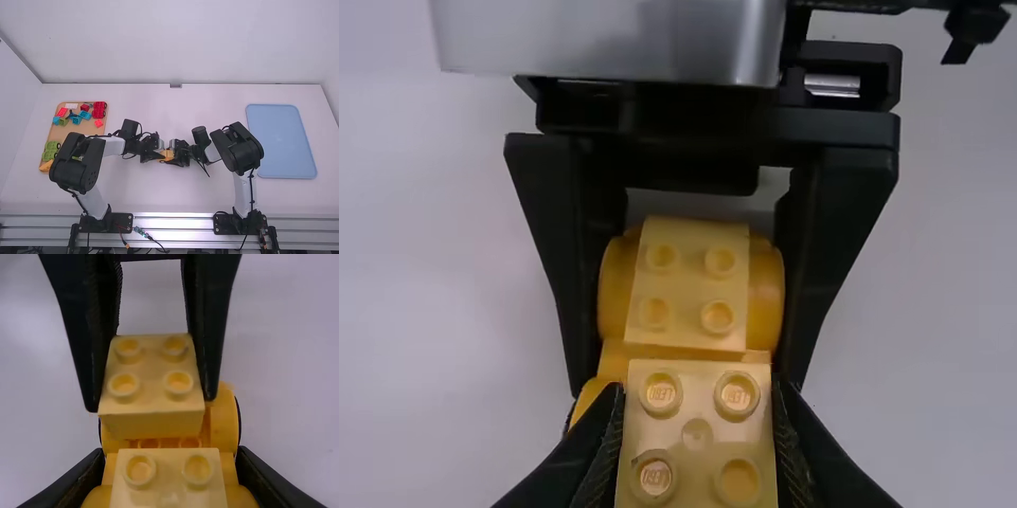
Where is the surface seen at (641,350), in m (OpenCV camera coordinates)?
(-0.012, 0.024, 0.108)

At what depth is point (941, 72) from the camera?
0.224 meters

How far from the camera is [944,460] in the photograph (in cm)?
13.2

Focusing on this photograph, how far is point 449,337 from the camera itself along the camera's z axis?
0.145m

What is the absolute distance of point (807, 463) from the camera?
60 mm

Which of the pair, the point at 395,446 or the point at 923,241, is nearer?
the point at 395,446

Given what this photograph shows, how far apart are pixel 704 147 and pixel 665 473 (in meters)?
0.076

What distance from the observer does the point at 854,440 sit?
0.133 meters

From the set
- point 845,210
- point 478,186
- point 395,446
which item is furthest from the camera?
point 478,186

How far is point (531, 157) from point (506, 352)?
7.4 centimetres

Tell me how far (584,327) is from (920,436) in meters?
0.115

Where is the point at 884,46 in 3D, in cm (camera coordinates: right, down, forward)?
(5.0, -5.4, 10.4)

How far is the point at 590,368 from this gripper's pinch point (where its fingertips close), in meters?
0.039

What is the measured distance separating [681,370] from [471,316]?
3.78 inches

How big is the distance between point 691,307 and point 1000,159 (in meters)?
0.182

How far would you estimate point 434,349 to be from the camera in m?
0.142

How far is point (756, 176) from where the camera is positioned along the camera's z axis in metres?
0.149

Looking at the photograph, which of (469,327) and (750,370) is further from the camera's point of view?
(469,327)

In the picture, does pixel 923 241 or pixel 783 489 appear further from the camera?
pixel 923 241

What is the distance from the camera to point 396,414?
0.433 feet

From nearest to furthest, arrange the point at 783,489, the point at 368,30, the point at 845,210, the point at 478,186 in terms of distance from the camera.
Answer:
the point at 783,489
the point at 845,210
the point at 478,186
the point at 368,30

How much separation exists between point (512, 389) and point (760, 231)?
109mm

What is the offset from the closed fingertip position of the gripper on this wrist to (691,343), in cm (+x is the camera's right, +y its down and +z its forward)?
(0.1, -1.3, 1.0)

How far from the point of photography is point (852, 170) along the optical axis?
0.321ft

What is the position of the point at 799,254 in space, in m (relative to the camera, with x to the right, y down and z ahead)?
(0.030, -0.001, 0.109)

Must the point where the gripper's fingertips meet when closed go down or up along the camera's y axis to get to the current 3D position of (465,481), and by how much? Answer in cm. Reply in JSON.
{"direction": "down", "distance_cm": 3.3}

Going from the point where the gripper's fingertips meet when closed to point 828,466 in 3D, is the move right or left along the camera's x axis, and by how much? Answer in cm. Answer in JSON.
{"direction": "right", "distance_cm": 2.0}
